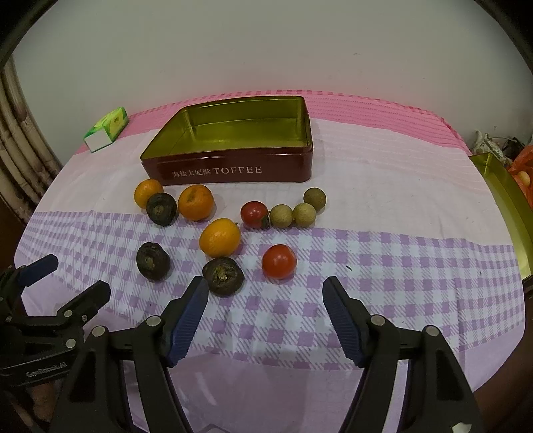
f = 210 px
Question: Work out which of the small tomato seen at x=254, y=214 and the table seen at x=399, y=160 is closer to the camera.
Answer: The small tomato, it seems.

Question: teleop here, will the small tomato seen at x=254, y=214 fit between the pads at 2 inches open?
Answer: Yes

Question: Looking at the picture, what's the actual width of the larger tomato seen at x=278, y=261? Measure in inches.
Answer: Just about 1.2 inches.

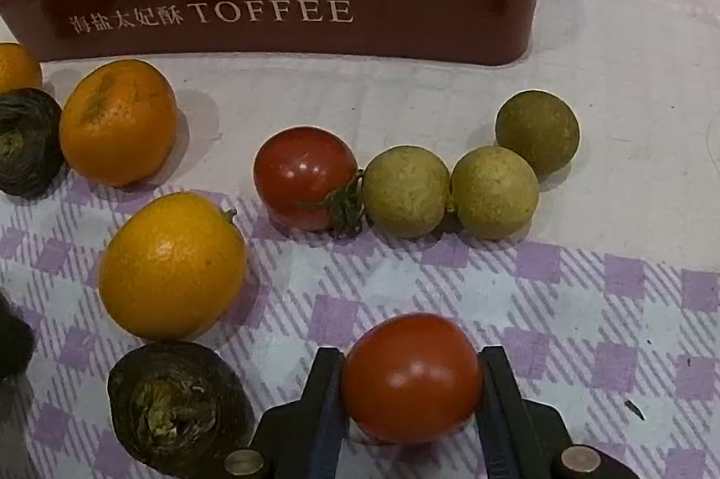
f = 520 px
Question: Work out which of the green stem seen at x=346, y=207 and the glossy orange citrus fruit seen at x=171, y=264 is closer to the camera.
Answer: The glossy orange citrus fruit, it seems.

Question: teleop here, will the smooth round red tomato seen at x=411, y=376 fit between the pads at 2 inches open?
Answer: Yes

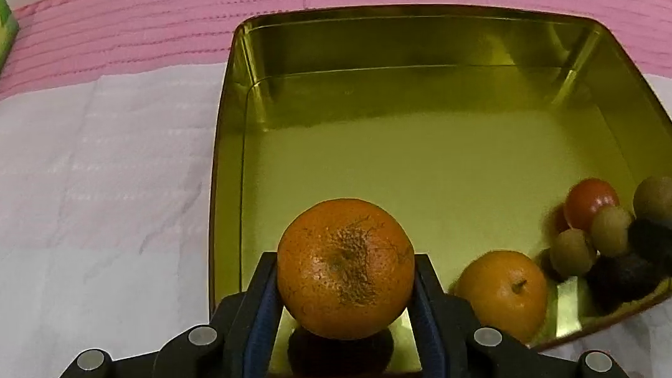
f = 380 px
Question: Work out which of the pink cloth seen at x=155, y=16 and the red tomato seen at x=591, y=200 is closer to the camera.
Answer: The red tomato, it seems.

